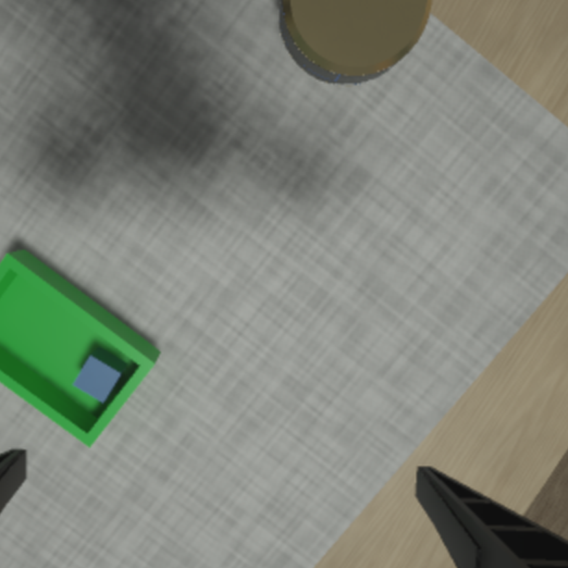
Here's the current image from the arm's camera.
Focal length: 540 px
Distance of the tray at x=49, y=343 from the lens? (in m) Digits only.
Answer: 0.350
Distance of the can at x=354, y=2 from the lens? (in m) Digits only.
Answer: 0.307
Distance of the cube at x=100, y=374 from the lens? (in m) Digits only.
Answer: 0.334
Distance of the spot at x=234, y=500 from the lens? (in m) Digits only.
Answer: 0.382
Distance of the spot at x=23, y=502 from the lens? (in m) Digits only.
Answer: 0.368
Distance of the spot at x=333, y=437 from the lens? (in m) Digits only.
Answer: 0.381
